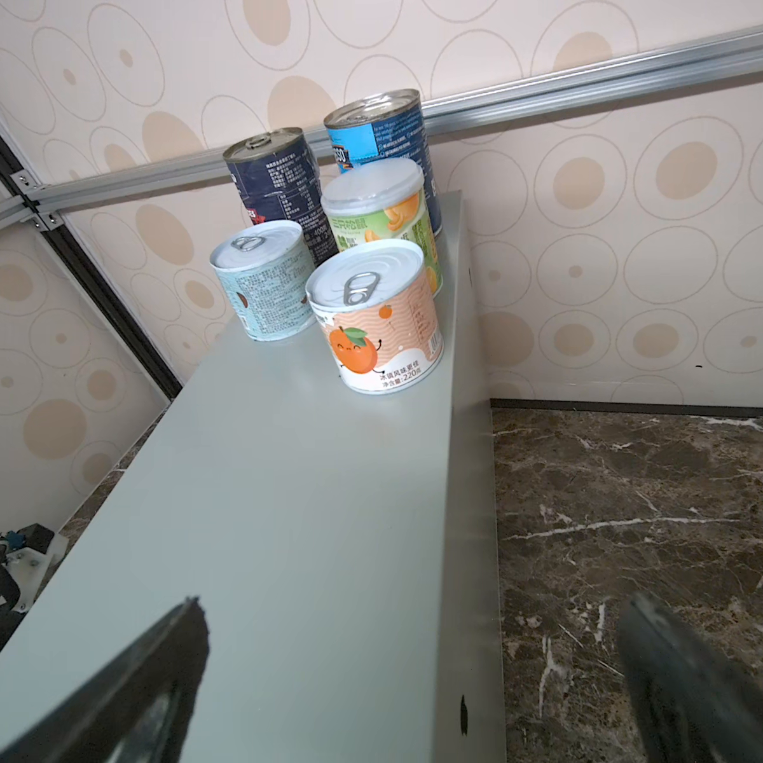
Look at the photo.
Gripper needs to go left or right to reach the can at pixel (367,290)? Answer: left
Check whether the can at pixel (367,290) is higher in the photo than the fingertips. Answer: yes
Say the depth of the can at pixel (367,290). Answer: 24.4 cm
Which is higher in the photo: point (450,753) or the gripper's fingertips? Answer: the gripper's fingertips
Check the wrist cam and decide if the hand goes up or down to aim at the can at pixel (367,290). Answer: up
